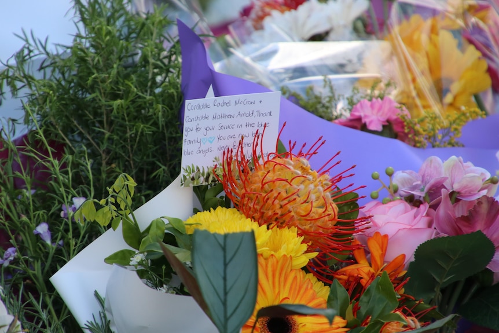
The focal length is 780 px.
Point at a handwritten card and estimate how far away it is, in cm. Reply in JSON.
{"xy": [227, 127], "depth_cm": 61.1}
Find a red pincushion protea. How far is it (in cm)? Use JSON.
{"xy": [292, 197], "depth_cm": 56.9}
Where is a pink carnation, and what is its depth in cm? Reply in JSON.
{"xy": [377, 116], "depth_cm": 83.4}
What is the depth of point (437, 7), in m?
0.992
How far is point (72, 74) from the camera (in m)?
0.718
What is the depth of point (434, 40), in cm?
96.5
